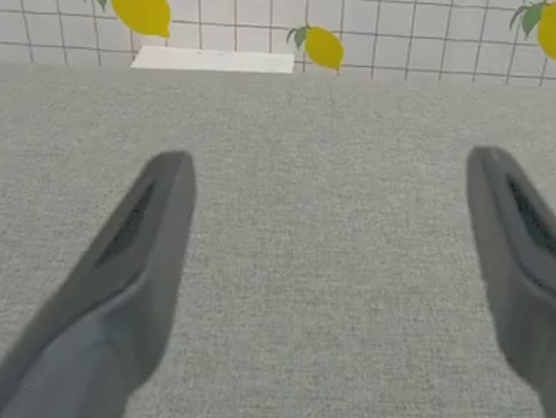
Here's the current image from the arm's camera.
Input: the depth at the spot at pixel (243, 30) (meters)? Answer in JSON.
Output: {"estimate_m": 0.95}
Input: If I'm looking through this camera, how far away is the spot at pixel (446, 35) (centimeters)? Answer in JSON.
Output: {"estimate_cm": 94}
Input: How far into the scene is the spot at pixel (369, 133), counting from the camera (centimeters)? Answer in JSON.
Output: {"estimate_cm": 39}
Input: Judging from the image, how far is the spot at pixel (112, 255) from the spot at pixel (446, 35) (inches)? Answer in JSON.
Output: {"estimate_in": 36}
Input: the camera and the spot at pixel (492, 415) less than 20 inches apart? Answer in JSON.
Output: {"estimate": true}
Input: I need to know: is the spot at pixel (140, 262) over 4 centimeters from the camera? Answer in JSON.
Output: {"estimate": true}
